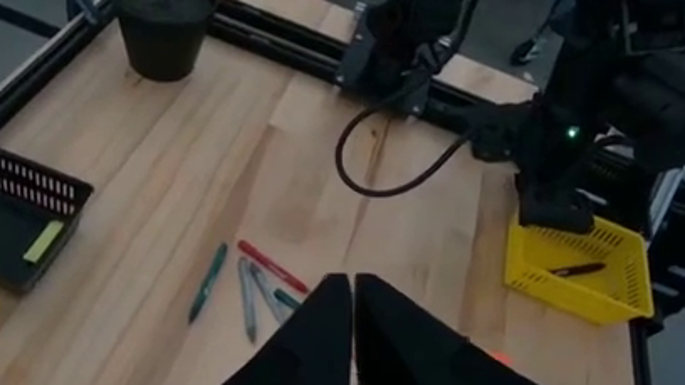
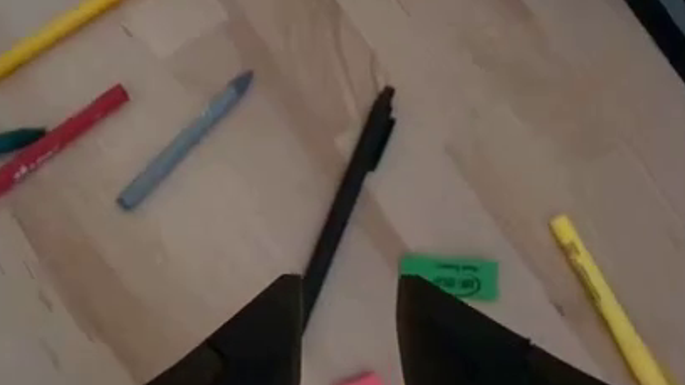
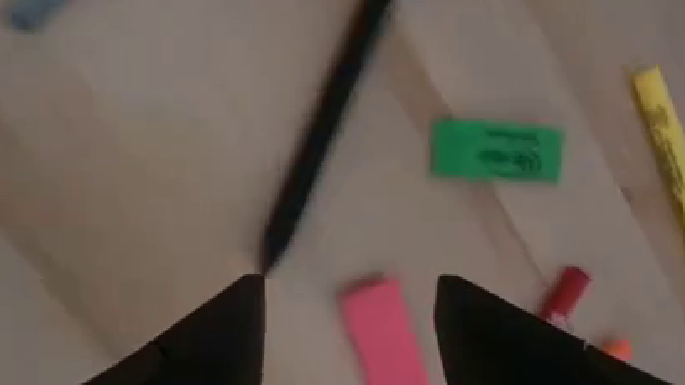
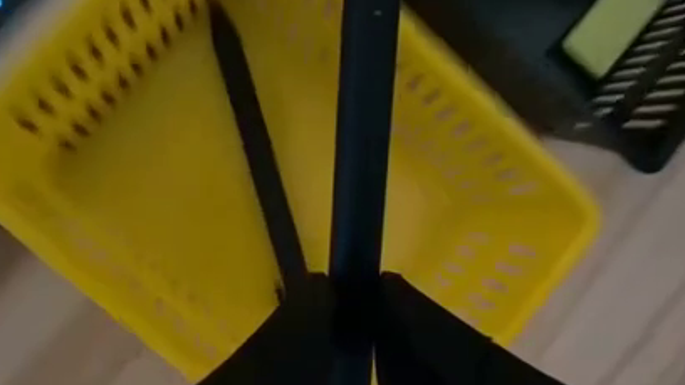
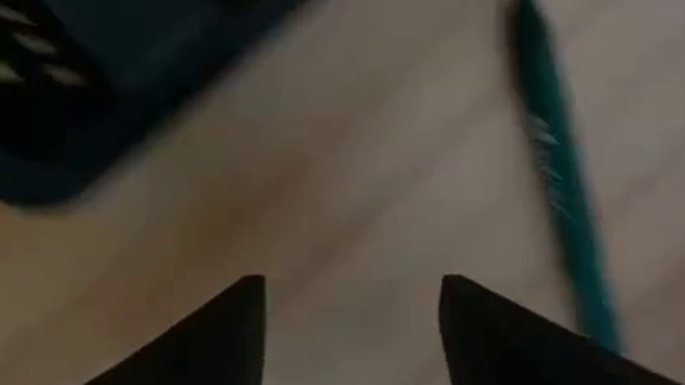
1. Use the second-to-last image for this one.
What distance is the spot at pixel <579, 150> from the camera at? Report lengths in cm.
23
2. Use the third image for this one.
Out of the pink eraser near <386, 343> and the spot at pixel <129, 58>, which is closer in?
spot at pixel <129, 58>
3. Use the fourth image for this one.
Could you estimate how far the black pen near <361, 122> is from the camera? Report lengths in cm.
9
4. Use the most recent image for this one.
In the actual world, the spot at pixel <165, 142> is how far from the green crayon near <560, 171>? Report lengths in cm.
9
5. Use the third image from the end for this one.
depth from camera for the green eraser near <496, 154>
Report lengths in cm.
19
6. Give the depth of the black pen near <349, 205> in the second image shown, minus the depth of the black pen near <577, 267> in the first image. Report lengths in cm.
-40
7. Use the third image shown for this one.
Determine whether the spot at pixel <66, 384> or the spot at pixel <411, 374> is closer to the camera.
spot at pixel <66, 384>
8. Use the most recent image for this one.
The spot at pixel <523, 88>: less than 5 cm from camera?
No.
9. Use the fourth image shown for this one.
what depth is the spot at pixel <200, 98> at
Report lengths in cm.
19
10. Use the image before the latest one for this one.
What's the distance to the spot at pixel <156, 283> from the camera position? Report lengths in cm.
18
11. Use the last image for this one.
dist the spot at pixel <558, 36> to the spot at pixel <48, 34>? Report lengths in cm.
11
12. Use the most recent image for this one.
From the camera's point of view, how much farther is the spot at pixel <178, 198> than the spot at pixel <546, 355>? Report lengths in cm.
4
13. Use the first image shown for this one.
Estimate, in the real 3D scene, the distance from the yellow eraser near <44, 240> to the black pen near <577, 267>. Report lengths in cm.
58
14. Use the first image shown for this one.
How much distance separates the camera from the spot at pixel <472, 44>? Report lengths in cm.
256
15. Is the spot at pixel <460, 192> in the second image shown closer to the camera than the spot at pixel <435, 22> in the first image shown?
Yes.
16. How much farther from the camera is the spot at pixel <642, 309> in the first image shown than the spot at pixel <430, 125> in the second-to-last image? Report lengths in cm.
40
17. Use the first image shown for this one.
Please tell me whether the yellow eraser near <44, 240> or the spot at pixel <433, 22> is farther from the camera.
spot at pixel <433, 22>
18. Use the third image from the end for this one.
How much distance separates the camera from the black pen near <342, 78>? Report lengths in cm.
17
